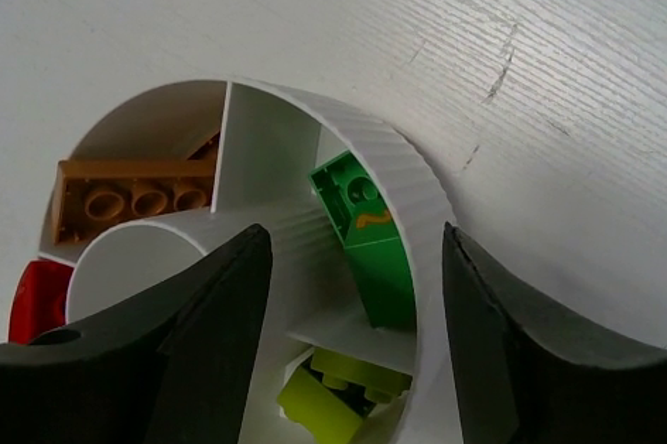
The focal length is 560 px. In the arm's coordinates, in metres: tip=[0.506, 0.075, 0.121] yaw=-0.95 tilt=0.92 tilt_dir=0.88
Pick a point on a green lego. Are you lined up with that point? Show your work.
Green lego: pixel (332, 416)
Spot straight below the gripper: (380, 230)
Error right in the picture ≈ -0.027 m
Error up in the picture ≈ -0.073 m
Picture right, in the arm's axes = (cos(yaw), sin(yaw)) = (cos(-0.95), sin(-0.95)) = (0.582, -0.813)
Picture up, in the arm's axes = (-sin(yaw), cos(yaw)) = (0.813, 0.582)
Move = error right × picture right + error up × picture up = -0.027 × (0.582, -0.813) + (-0.073) × (0.813, 0.582) = (-0.075, -0.021) m
Goal = tip + move = (0.506, 0.075) + (-0.075, -0.021) = (0.431, 0.054) m
Distance to move = √((-0.075)² + (-0.021)²) = 0.078 m
Lined up (within 0.02 m)? 0.078 ≥ 0.02, so no
